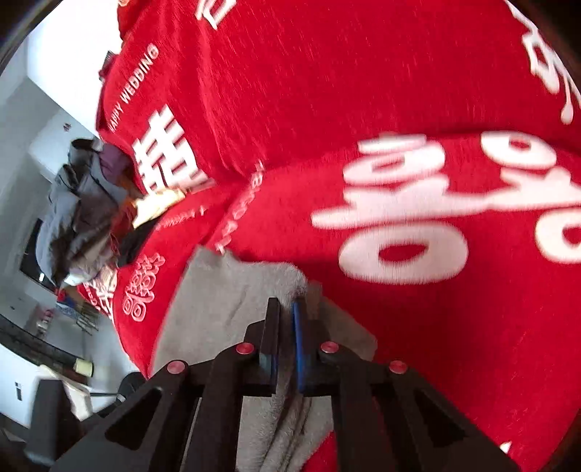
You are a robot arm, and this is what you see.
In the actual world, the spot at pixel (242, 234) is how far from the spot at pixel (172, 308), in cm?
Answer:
~15.0 centimetres.
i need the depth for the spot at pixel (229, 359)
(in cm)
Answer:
~7.2 centimetres.
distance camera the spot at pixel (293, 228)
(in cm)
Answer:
~27.3 centimetres.
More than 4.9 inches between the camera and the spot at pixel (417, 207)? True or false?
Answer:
True.
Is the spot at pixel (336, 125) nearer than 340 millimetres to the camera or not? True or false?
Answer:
True.
